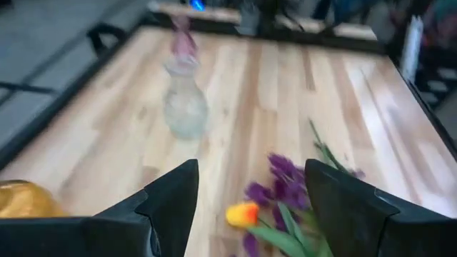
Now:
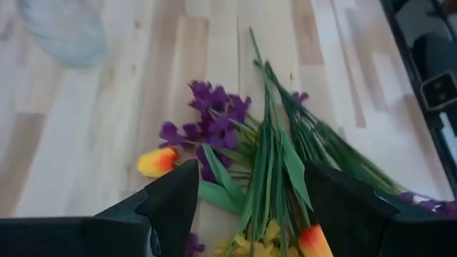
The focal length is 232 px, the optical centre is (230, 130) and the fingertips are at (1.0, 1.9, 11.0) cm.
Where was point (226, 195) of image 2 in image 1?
[300, 249]
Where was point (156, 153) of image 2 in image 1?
[242, 206]
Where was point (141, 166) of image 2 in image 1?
[228, 216]
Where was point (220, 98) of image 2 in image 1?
[290, 168]
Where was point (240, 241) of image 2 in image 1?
out of view
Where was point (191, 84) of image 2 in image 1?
[269, 156]
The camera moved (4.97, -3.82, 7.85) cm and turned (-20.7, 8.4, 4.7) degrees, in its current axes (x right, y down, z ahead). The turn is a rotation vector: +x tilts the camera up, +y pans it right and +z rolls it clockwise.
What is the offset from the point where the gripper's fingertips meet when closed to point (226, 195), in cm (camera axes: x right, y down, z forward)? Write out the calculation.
Same point in image 1: (300, 249)
Lens distortion: small
Corrected for the turn = (300, 249) rotated by (20.7, -8.4, -4.7) degrees = (264, 150)
Parallax in y = 150 − 195 = -45 px
Pixels from centre = 150 − 130 = 20 px
Depth = (focal length × move down − pixels from centre × move ahead) / parallax = (232 × (-3.82) − 20 × 7.85) / (-45) = (-886.24 − 157) / (-45) = -1043.24 / (-45) = 23.2 cm
Right of the camera = (x − centre x) × depth / focal length = (226 − 230) × 23.2 / 232 = -0.4 cm
Down from the camera = (y − centre y) × depth / focal length = (195 − 130) × 23.2 / 232 = 6.5 cm
From the fingertips = (right, down, depth) − fingertips = (-0.4, 6.5, 23.2) − (1.0, 1.9, 11.0) = (-1.4, 4.6, 12.2) cm
Between the fingers? no
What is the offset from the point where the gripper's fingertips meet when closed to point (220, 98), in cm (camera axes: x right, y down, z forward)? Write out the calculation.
Same point in image 1: (290, 168)
Lens distortion: small
Corrected for the turn = (290, 168) rotated by (20.7, -8.4, -4.7) degrees = (254, 80)
Parallax in x = 254 − 220 = 34 px
Pixels from centre = 254 − 230 = 24 px
Depth = (focal length × move right − pixels from centre × move ahead) / parallax = (232 × 4.97 − 24 × 7.85) / 34 = (1153.04 − 188.4) / 34 = 964.64 / 34 = 28.4 cm
Right of the camera = (x − centre x) × depth / focal length = (220 − 230) × 28.4 / 232 = -1.2 cm
Down from the camera = (y − centre y) × depth / focal length = (98 − 130) × 28.4 / 232 = -3.9 cm
From the fingertips = (right, down, depth) − fingertips = (-1.2, -3.9, 28.4) − (1.0, 1.9, 11.0) = (-2.2, -5.8, 17.4) cm
Between the fingers? no
